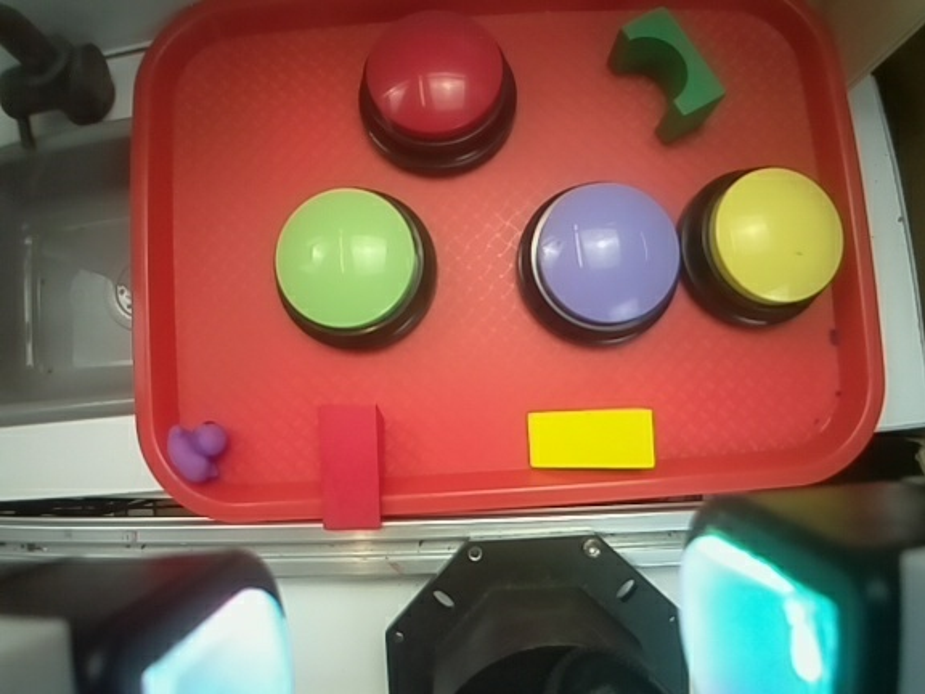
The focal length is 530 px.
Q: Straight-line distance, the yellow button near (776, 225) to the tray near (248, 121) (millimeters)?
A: 315 millimeters
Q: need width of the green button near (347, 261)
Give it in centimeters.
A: 7.8 centimeters
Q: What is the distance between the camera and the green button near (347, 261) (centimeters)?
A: 28.4 centimeters
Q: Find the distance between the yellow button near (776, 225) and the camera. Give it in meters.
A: 0.275 meters
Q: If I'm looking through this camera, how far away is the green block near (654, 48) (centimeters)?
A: 28.8 centimeters
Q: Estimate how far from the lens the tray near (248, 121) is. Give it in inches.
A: 12.4 inches
